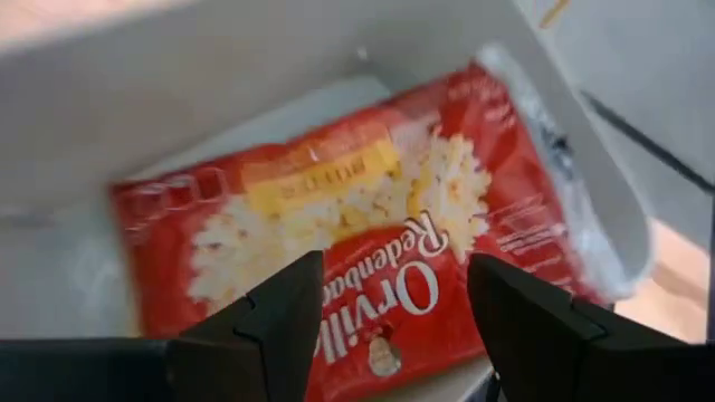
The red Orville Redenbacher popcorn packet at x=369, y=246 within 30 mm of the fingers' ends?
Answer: yes
